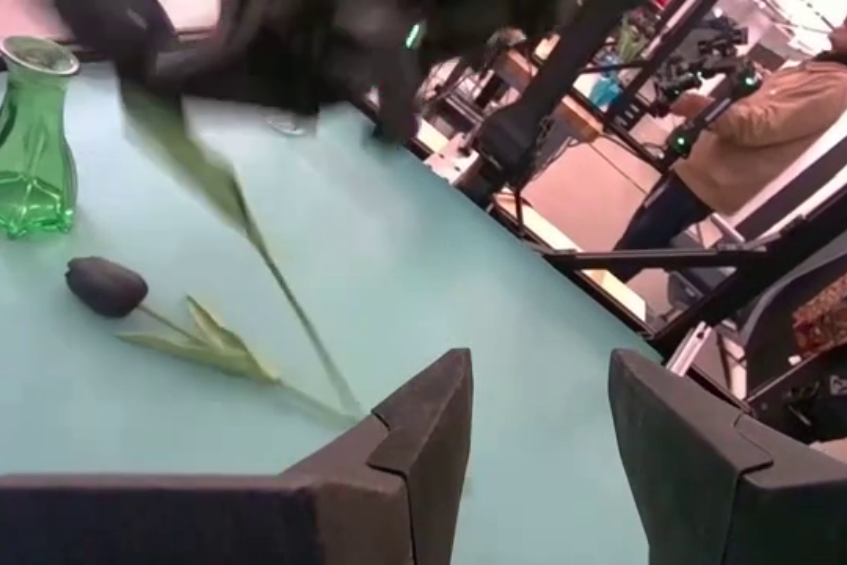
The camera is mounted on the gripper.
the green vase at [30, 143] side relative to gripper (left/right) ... left
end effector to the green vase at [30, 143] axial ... 23.2 centimeters
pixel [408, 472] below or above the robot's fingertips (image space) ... below
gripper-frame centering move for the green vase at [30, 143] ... left 30.8 centimeters and up 3.2 centimeters
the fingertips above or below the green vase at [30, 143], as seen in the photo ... below
